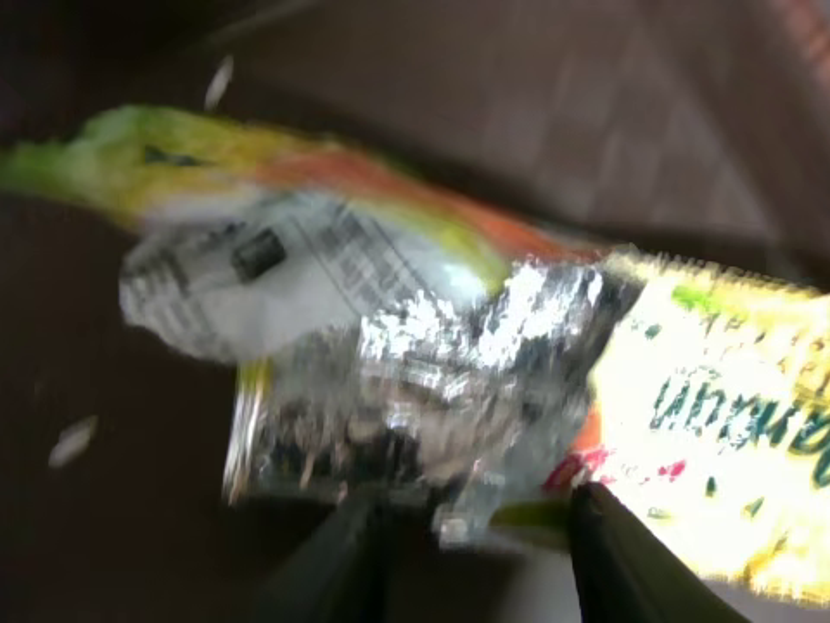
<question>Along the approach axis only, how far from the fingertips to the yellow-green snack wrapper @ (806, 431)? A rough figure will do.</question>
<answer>10 millimetres</answer>
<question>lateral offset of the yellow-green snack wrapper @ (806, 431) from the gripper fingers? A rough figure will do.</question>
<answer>right 59 millimetres</answer>
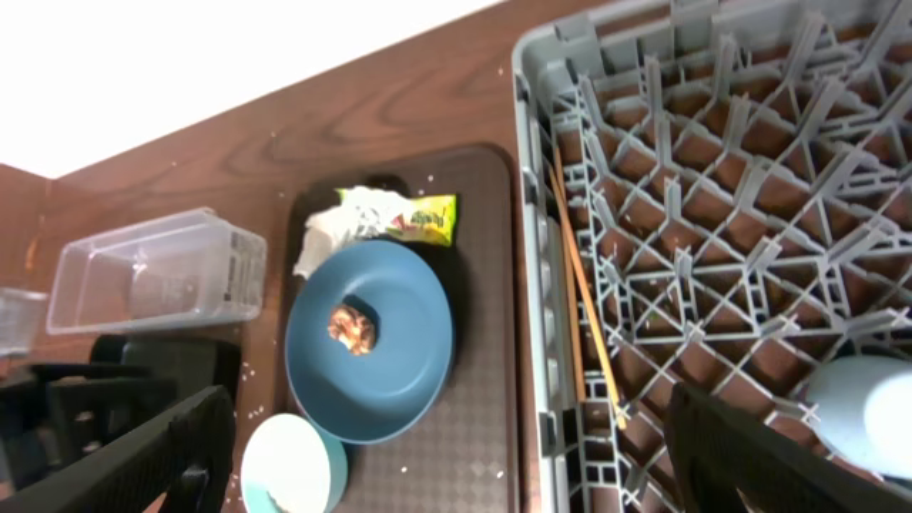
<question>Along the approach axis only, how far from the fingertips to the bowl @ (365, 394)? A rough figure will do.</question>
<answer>322 millimetres</answer>
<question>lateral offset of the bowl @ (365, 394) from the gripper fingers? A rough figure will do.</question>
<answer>left 96 millimetres</answer>
